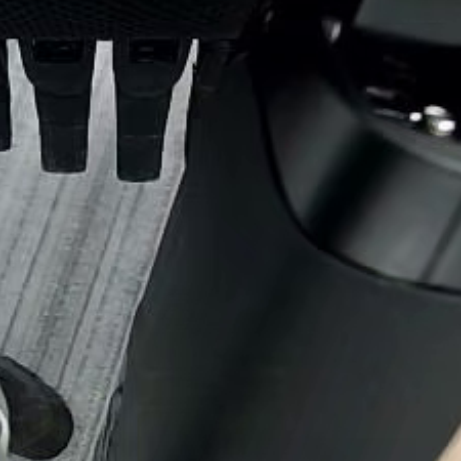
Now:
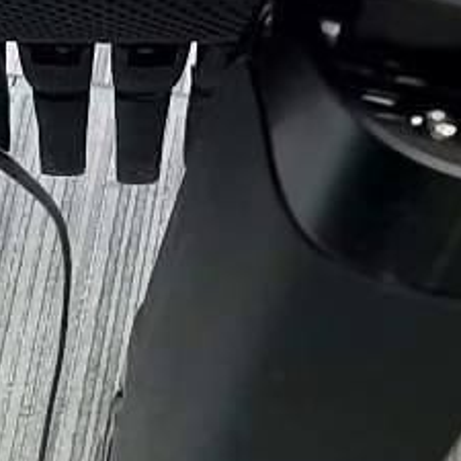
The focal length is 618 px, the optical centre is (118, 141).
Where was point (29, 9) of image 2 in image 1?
on the gripper
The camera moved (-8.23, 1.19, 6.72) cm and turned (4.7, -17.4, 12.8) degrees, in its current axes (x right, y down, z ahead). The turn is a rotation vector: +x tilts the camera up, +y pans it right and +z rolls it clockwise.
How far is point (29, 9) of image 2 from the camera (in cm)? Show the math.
Same point in image 1: it moves with the camera, so can't triangulate
Depth by eye ≈ 7.7 cm
